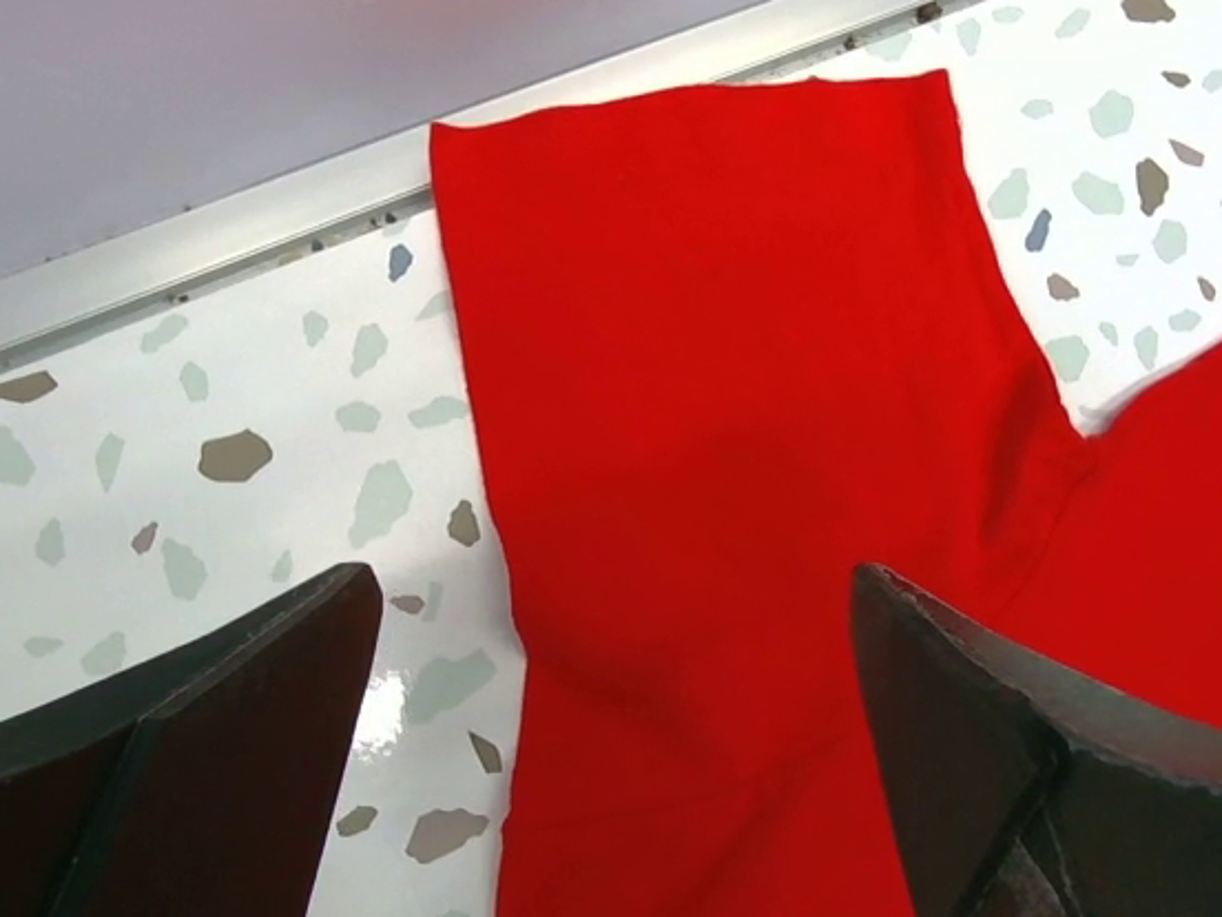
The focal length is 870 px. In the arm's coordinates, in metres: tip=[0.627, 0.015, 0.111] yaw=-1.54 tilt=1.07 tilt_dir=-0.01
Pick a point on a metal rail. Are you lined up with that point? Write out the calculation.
Metal rail: pixel (603, 87)
Spot straight below the gripper: (596, 602)
Offset right in the image ≈ 0.000 m
Offset up in the image ≈ 0.161 m
Image right, in the arm's axes = (cos(yaw), sin(yaw)) = (cos(-1.54), sin(-1.54)) = (0.031, -1.000)
Image up, in the arm's axes = (-sin(yaw), cos(yaw)) = (1.000, 0.031)
Move = offset right × image right + offset up × image up = 0.000 × (0.031, -1.000) + 0.161 × (1.000, 0.031) = (0.161, 0.005) m
Goal = tip + move = (0.627, 0.015) + (0.161, 0.005) = (0.788, 0.020) m
Distance to move = √(0.161² + 0.005²) = 0.161 m
Lined up (within 0.02 m)? 0.161 ≥ 0.02, so no
